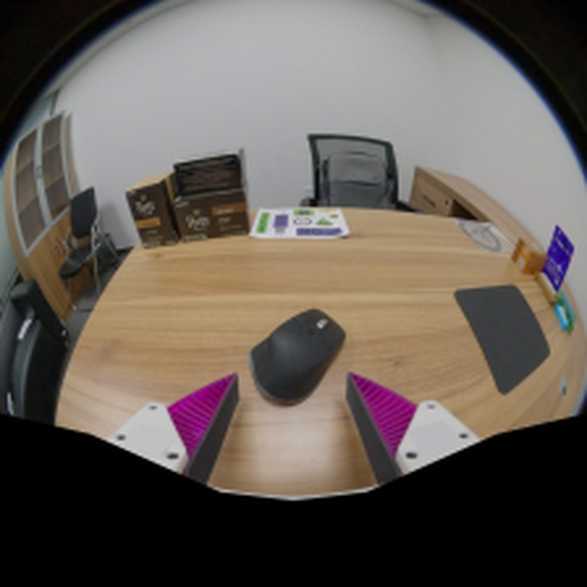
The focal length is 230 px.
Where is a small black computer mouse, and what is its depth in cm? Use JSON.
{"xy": [286, 368], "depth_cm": 20.5}
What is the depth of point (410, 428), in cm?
8.1
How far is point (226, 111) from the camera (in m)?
1.108
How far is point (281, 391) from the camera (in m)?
0.202
